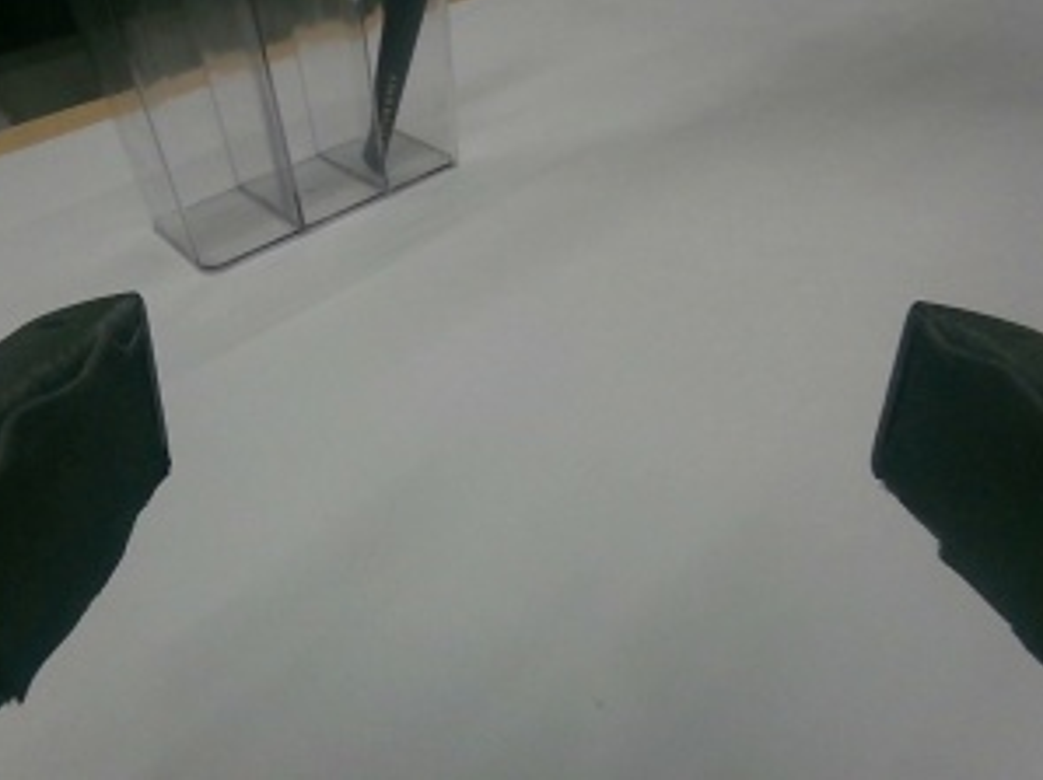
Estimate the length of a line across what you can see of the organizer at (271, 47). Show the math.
True size ~ 13.1 cm
Edge pixels: (119, 124), (444, 3)
Size in pixels = sqrt((444 - 119)**2 + (124 - 3)**2) = 347 px
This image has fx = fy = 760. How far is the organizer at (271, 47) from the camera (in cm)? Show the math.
Depth = focal length * true size / size in pixels = 760 * 13.1 / 347 = 28.7 cm
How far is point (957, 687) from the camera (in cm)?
15.1
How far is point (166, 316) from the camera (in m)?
0.273
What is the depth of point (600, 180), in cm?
33.0
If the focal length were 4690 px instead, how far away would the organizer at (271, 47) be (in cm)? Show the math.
Depth = focal length * true size / size in pixels = 4690 * 13.1 / 347 = 177.1 cm
